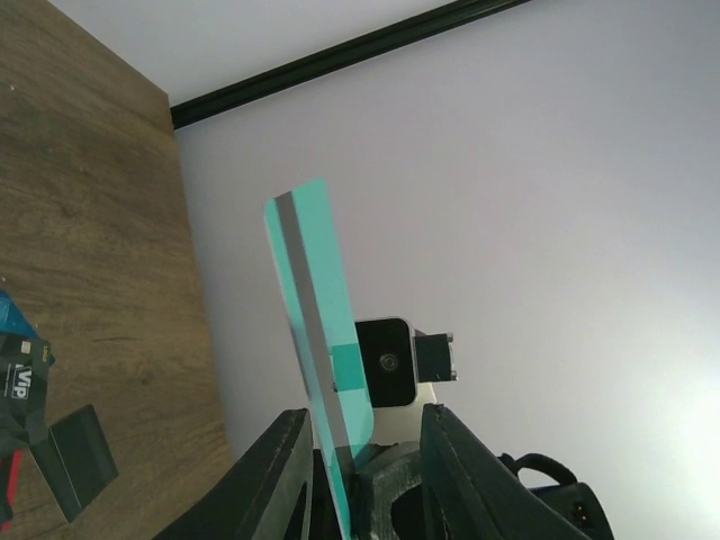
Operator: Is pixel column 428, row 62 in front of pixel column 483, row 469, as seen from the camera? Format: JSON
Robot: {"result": false}
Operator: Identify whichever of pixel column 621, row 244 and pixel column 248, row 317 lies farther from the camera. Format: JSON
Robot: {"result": "pixel column 248, row 317"}
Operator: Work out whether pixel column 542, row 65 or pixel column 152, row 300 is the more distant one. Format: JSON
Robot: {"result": "pixel column 542, row 65"}
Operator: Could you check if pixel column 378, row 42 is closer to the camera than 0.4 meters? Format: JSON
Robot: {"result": false}
